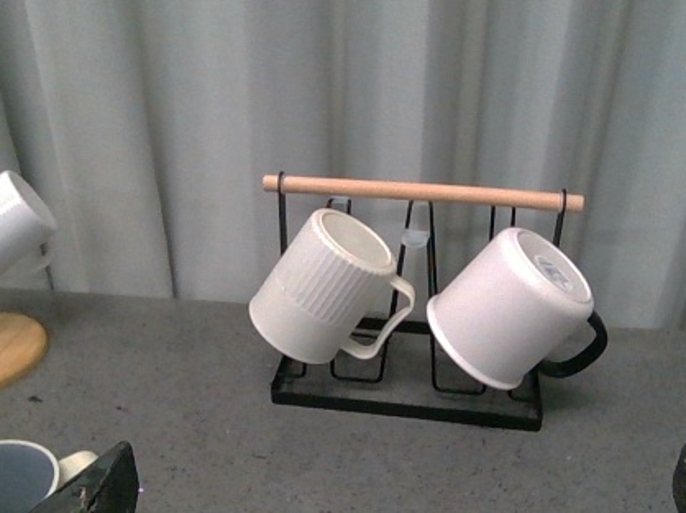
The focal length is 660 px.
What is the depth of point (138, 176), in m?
0.64
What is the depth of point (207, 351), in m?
0.63
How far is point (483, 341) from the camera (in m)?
0.47
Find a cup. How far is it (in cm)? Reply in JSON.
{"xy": [335, 267], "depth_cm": 46.9}
